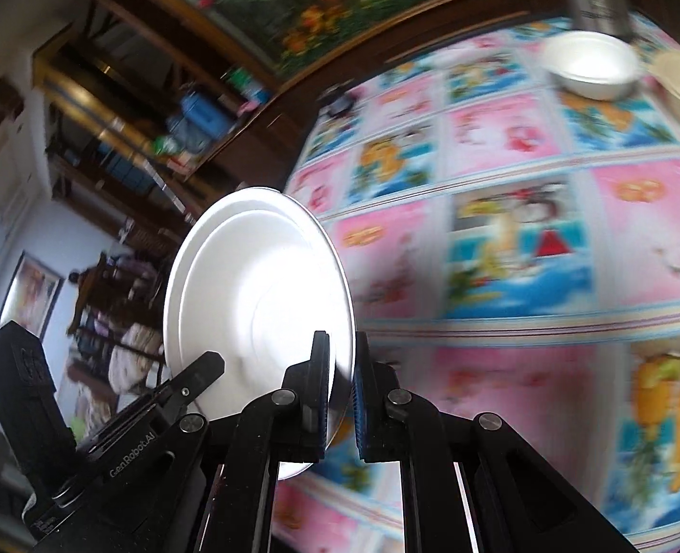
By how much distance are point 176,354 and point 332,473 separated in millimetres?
154

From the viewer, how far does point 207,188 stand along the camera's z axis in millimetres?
1960

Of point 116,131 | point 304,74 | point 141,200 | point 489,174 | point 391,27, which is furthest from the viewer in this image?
point 141,200

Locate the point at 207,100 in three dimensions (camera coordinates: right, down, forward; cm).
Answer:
(-73.8, -97.8, 131.7)

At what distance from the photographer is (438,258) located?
0.244 metres

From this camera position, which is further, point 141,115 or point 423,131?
point 141,115

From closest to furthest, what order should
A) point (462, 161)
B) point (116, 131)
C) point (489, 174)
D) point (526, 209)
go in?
point (526, 209)
point (489, 174)
point (462, 161)
point (116, 131)

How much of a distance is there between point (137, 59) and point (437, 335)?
2502 millimetres

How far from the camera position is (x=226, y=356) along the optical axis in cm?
18.6

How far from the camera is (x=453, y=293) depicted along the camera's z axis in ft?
0.725

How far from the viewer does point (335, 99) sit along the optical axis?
487mm

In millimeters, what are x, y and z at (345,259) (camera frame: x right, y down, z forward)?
(5, -18, 319)

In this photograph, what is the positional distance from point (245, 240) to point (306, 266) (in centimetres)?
4.3

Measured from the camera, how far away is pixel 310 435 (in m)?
0.069

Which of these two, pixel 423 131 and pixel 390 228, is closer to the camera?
pixel 390 228

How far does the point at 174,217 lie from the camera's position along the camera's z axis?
10.959ft

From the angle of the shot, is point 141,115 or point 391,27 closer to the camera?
point 391,27

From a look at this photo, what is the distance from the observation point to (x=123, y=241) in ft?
11.703

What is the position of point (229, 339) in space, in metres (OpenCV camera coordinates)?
(-0.075, 0.044, 0.189)

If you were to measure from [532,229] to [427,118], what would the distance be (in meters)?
0.234

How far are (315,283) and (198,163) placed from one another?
1869mm

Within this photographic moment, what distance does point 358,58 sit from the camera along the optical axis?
1002 mm

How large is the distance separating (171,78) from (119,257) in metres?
3.549
